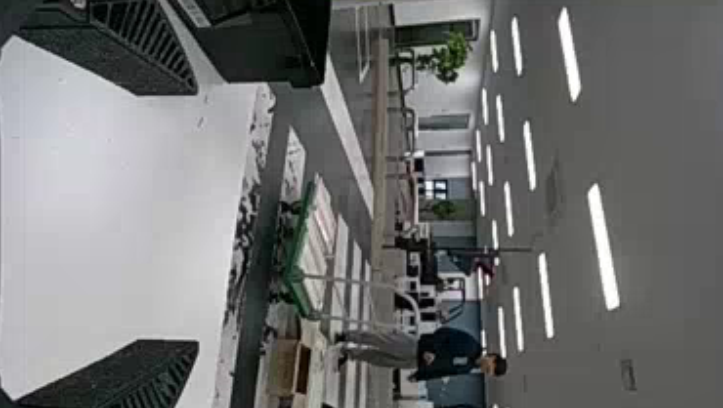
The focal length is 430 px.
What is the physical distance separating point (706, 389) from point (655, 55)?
2.444m

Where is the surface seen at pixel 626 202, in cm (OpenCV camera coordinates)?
(237.9, -1.6, 383.8)

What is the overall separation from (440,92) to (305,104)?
708.7 cm

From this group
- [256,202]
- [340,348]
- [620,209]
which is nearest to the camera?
[256,202]

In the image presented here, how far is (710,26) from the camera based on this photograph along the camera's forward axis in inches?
107.02

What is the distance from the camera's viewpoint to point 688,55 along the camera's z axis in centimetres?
293.5

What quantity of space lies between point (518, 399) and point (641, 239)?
6309 mm

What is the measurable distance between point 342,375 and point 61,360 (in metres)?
4.816

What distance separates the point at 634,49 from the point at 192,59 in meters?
4.274

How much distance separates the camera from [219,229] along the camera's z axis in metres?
0.605

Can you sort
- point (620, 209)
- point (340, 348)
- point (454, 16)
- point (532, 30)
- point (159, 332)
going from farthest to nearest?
point (454, 16), point (532, 30), point (340, 348), point (620, 209), point (159, 332)

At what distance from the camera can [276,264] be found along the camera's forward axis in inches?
112.01

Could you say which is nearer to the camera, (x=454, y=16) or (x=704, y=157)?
(x=704, y=157)

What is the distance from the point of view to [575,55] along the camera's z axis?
16.975ft

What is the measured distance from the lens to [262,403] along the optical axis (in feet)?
8.370

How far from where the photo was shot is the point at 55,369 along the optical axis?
1.096 ft

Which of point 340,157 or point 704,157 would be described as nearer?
point 704,157

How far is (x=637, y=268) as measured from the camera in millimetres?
3598

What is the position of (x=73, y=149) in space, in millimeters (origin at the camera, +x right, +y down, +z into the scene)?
(-250, -48, 363)

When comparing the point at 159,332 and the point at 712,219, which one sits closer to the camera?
the point at 159,332

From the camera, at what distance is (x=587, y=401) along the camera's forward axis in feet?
15.589

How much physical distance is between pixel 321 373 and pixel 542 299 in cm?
491.4

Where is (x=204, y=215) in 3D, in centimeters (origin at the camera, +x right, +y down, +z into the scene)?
(-21.2, 1.6, 56.8)
